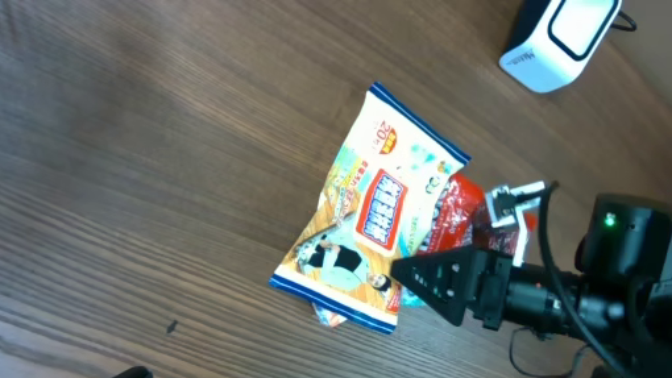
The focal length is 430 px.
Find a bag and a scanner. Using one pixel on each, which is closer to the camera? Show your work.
Bag: at (369, 217), depth ≈ 42.0 cm
Scanner: at (559, 33), depth ≈ 47.2 cm
Compare the depths: 42.0 < 47.2
Closer to the camera: bag
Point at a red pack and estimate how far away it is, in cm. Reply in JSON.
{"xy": [457, 217], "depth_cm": 48.3}
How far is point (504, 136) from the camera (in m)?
0.54
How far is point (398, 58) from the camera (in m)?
0.46
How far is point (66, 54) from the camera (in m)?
0.33
